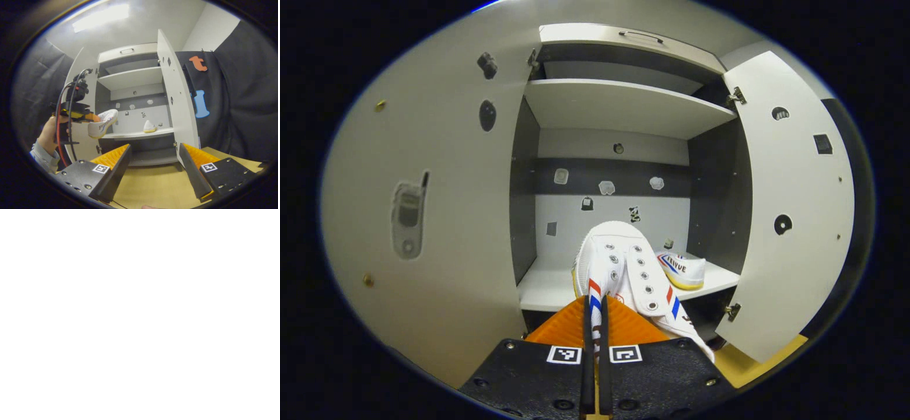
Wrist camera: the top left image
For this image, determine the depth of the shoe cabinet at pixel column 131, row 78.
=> It's 703 mm away.
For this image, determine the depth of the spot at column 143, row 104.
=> It's 807 mm away.
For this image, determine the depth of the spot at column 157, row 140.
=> It's 681 mm away.
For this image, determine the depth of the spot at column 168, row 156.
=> It's 446 mm away.
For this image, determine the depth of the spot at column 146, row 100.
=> It's 809 mm away.
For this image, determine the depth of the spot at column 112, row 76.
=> It's 643 mm away.
